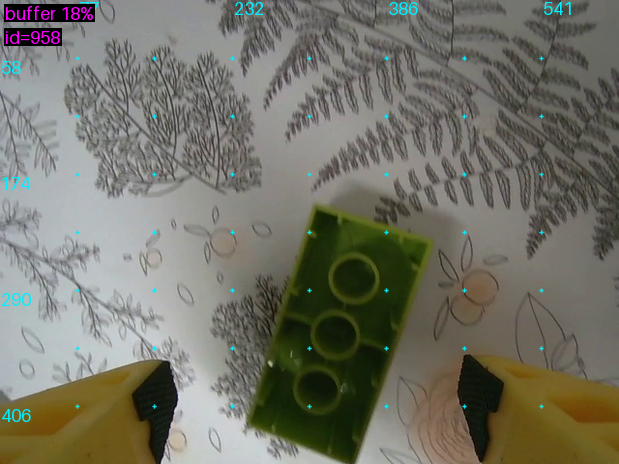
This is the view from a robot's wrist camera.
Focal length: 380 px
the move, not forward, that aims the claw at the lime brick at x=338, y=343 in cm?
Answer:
Jog 0.6 cm right and 0.1 cm up.
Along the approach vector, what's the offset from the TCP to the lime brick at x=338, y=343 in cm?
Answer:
Something like 1.0 cm.
